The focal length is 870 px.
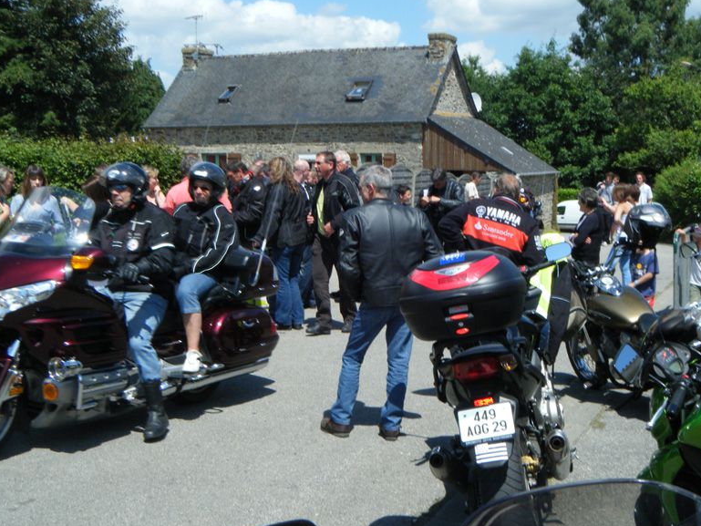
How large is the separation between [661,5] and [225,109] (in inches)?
1396

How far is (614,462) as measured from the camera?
5.49m

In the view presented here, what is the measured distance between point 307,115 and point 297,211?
2947 centimetres

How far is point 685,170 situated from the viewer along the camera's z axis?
26.9 meters

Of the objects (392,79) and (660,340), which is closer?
(660,340)

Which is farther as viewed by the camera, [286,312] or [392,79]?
[392,79]

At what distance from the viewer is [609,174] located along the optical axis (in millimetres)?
20841

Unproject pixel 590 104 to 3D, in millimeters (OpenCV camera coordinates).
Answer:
(14275, -9436, 52066)

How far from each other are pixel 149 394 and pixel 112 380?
0.32 metres

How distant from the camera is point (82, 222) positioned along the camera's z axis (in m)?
5.81

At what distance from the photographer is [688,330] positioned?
4832 millimetres

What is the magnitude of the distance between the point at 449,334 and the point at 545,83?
50.9 meters

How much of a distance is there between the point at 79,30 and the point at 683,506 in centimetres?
4505

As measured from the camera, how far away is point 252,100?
40.9m

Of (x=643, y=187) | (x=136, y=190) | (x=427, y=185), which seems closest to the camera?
(x=136, y=190)

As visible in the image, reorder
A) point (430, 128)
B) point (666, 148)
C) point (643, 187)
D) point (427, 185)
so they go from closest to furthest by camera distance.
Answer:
point (427, 185) → point (643, 187) → point (430, 128) → point (666, 148)

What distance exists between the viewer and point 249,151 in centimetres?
3997

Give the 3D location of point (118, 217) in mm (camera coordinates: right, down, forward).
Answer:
(-1608, -315, 6133)

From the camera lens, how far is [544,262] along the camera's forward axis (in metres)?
5.50

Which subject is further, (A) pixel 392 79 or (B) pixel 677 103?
(B) pixel 677 103

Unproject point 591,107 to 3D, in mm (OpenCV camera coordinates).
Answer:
(14347, -9284, 52122)

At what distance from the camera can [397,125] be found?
3617cm

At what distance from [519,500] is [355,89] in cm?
3733
